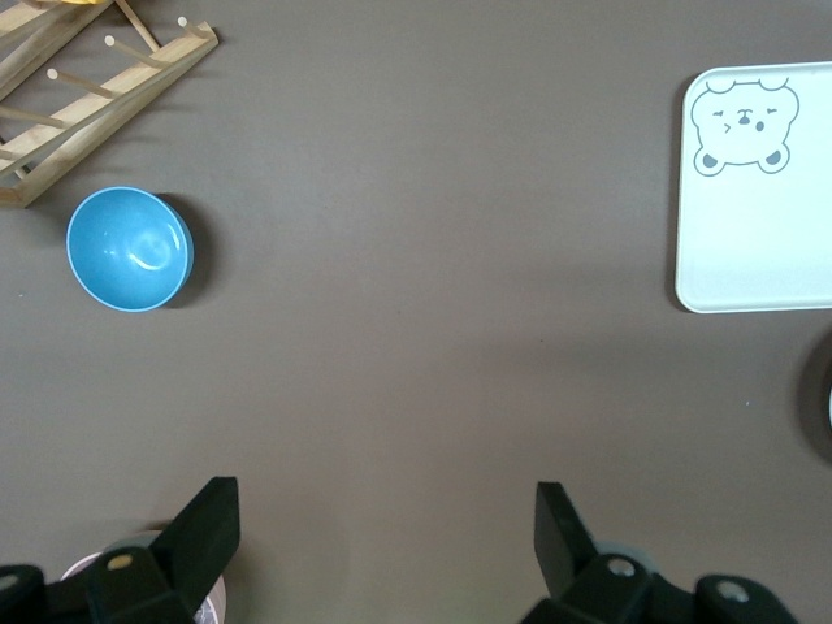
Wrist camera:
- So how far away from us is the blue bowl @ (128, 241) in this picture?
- Approximately 573 millimeters
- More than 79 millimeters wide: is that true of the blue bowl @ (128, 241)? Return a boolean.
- True
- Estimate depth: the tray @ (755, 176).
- Approximately 560 millimeters
